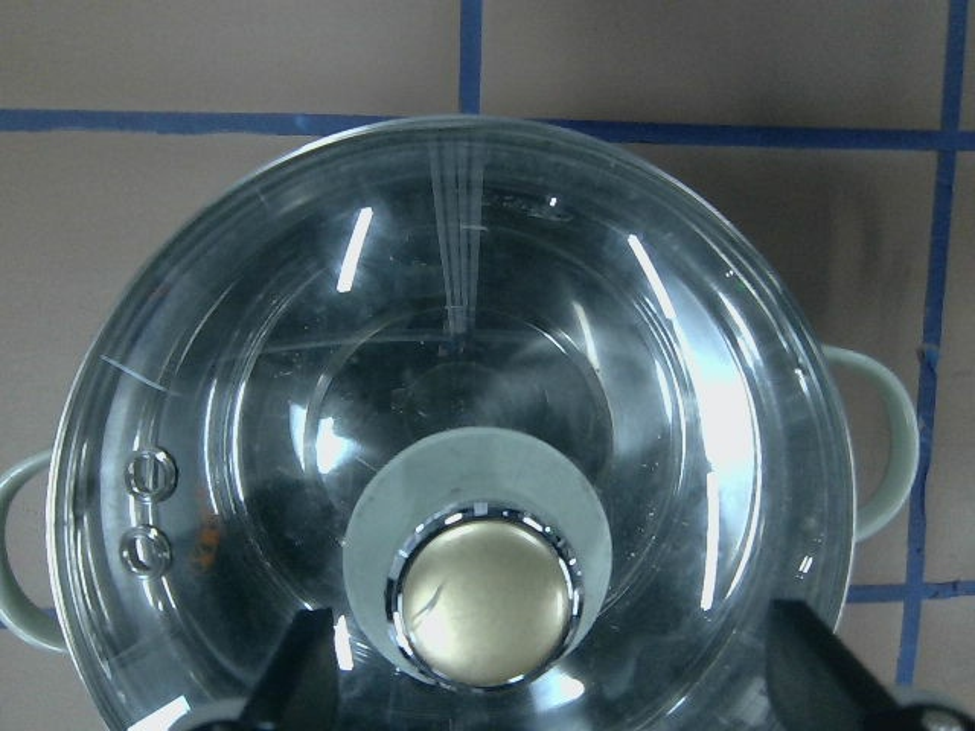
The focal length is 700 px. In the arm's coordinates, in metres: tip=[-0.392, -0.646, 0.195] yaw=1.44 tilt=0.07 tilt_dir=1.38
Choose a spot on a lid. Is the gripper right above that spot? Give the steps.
Lid: at (498, 471)
Going straight down, the gripper lands at: (546, 620)
Gap right in the picture ≈ -0.009 m
Gap up in the picture ≈ 0.029 m
Picture right, in the arm's axes = (cos(yaw), sin(yaw)) = (cos(1.44), sin(1.44)) = (0.130, 0.991)
Picture up, in the arm's axes = (-sin(yaw), cos(yaw)) = (-0.991, 0.130)
Move = gap right * picture right + gap up * picture up = -0.009 * (0.130, 0.991) + 0.029 * (-0.991, 0.130) = (-0.030, -0.005) m
Goal = tip + move = (-0.392, -0.646) + (-0.030, -0.005) = (-0.422, -0.651) m
Distance to move = sqrt((-0.030)^2 + (-0.005)^2) = 0.030 m
Lined up (within 0.02 m)? 0.030 >= 0.02, so no
